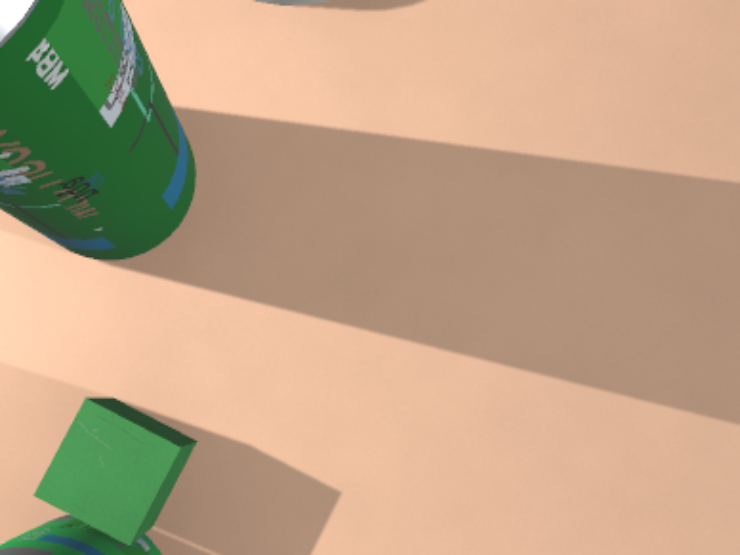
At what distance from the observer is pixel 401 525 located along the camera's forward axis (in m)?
0.223

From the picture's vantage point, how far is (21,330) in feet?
0.730

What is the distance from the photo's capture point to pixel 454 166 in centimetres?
24.2

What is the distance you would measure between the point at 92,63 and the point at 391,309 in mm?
127

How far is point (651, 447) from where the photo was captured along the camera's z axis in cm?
23.3

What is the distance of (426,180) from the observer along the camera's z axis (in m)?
0.241

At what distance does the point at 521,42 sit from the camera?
251 mm

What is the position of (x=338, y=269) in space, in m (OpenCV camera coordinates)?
(-0.010, -0.002, 0.234)

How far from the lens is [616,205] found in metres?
0.244

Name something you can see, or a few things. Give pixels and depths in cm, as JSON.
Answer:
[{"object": "cube", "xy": [115, 468], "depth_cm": 19.0}]

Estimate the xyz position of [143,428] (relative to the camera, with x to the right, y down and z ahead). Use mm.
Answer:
(-61, 41, 193)

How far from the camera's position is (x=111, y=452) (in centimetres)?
19.1
